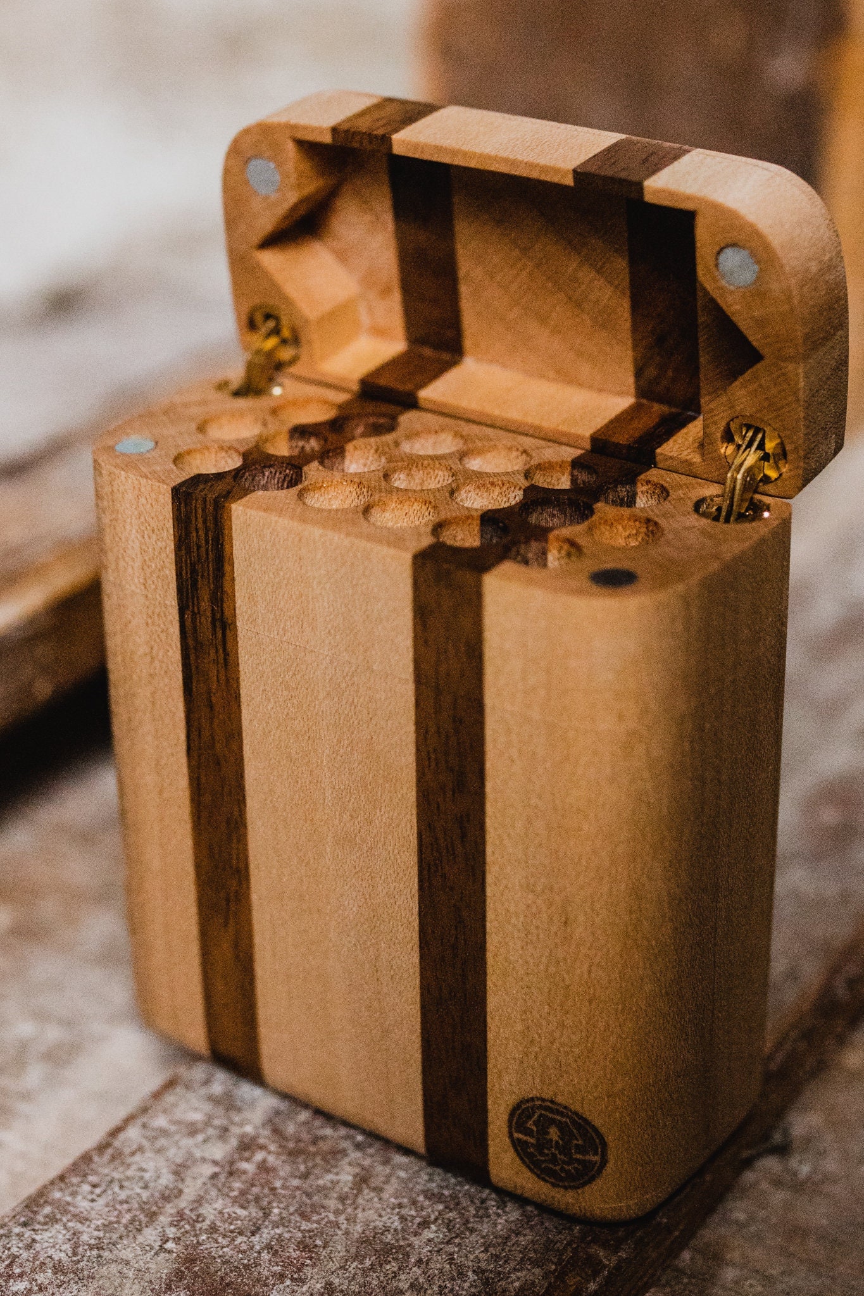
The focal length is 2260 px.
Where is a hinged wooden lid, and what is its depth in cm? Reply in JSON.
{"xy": [545, 278], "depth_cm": 28.9}
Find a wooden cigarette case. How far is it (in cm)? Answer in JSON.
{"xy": [477, 636], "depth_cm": 25.5}
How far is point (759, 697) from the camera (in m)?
0.27
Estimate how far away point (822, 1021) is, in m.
0.33
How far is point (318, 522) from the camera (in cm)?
26.3
